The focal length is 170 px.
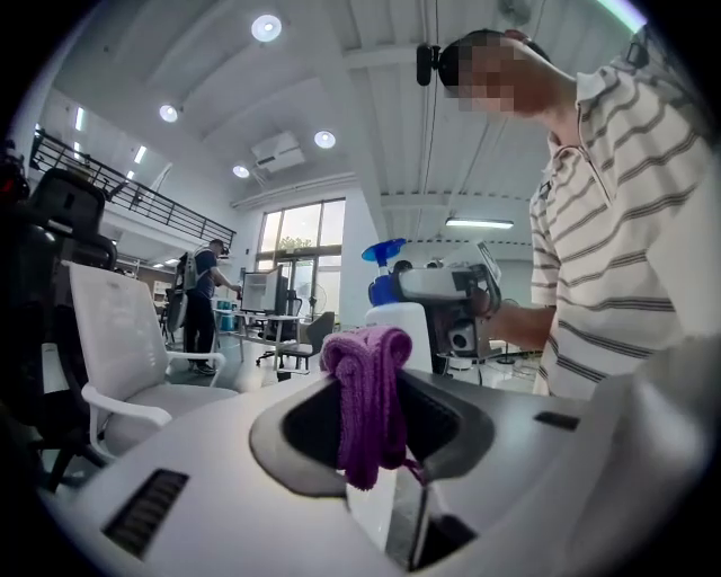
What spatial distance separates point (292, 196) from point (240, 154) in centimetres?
213.6

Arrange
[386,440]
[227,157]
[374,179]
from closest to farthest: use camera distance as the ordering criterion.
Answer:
1. [386,440]
2. [374,179]
3. [227,157]

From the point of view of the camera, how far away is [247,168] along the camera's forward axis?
396.0cm

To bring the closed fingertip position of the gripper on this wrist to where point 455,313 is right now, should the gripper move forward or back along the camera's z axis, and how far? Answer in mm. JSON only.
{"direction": "forward", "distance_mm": 84}

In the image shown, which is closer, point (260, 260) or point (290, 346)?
point (290, 346)

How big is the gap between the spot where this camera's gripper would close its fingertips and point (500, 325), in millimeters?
211

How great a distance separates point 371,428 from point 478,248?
0.684 feet

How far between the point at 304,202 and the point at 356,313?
404.7 cm

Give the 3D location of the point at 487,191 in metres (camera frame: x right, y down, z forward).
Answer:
(1.848, -1.452, 2.013)

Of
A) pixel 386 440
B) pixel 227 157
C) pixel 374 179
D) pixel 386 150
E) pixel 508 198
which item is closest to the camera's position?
pixel 386 440

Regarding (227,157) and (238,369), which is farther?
(227,157)

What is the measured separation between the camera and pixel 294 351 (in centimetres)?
152.3

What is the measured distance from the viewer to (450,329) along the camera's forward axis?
7.70 inches

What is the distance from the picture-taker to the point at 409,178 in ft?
6.595

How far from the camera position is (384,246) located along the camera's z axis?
0.480 ft

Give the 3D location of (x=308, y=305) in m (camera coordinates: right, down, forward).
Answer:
(-1.515, 0.492, 4.538)

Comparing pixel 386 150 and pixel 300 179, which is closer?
pixel 386 150

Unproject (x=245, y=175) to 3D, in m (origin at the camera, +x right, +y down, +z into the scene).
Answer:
(-3.640, -3.481, 4.059)

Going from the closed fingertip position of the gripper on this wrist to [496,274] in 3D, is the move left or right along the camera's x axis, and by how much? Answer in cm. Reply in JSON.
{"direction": "right", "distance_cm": 15.3}

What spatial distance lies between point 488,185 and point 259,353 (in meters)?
4.512

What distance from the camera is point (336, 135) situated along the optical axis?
3.372 meters

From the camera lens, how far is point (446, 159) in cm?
161.1

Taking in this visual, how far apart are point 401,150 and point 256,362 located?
329.9 cm

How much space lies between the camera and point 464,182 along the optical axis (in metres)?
1.939

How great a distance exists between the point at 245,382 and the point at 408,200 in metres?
3.211

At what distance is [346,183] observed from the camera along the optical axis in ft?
14.861

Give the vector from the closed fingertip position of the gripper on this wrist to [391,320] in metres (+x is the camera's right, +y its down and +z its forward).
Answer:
(0.013, -0.029, 0.013)
